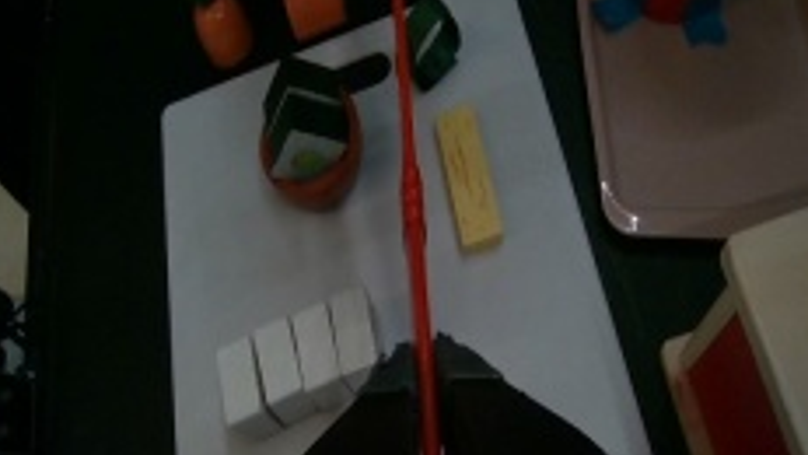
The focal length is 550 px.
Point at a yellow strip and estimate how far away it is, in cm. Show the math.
Location: (466, 166)
Edge pixels: (449, 182), (487, 174)
Size in pixels = √((487 - 449)² + (182 - 174)²) = 39 px
Real size ≈ 2.4 cm
Depth = focal length · real size / size in pixels = 550 · 2.4 / 39 = 33.8 cm
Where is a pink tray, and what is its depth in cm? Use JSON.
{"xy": [746, 131], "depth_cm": 33.5}
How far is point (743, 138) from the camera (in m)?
0.334
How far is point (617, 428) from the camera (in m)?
0.297
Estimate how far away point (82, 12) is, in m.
0.489
